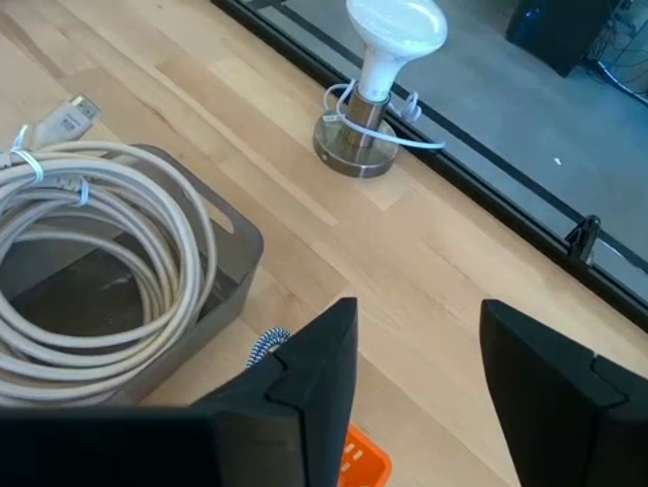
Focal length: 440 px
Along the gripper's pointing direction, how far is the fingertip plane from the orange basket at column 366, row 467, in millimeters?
about 113 mm
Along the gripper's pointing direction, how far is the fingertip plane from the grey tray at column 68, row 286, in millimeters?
about 207 mm
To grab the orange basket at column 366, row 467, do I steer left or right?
left
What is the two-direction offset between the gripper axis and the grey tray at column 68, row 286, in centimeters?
25.2 cm to the left / 9.5 cm down
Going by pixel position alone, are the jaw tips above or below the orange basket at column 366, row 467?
above
